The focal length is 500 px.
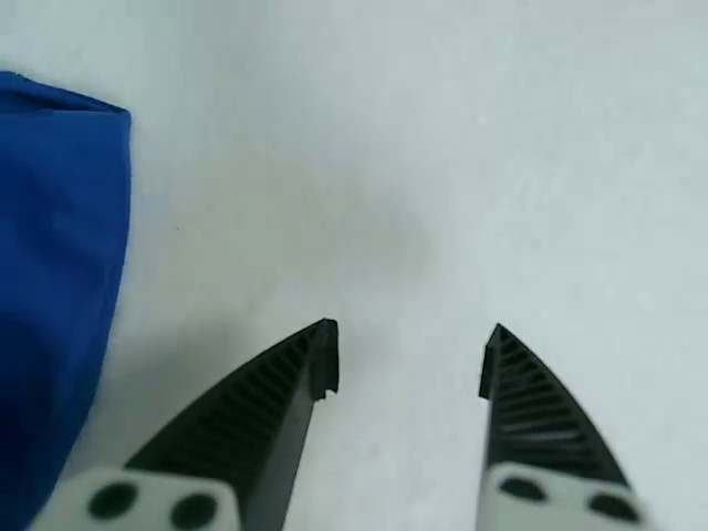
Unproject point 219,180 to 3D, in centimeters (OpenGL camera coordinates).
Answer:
(-4.9, 2.8, -16.6)

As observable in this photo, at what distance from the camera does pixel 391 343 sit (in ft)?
0.523

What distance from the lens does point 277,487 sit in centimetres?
9.3

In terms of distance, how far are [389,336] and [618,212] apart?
0.085 m

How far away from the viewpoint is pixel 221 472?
8.2 cm

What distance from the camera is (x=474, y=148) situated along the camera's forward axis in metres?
0.167

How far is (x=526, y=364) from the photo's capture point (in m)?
0.110

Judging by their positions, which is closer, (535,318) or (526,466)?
(526,466)

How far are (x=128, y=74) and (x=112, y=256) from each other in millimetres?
63

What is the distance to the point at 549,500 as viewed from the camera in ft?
0.241

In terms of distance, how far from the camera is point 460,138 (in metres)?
0.167

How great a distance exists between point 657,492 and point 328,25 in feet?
0.607

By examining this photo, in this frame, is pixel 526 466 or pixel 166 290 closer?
pixel 526 466

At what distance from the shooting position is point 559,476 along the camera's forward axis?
0.258 feet

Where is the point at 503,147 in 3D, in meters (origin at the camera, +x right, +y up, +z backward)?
(0.046, 0.039, -0.167)

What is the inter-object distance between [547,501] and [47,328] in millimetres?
153

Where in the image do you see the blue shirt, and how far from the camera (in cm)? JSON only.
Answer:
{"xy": [54, 278], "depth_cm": 15.9}
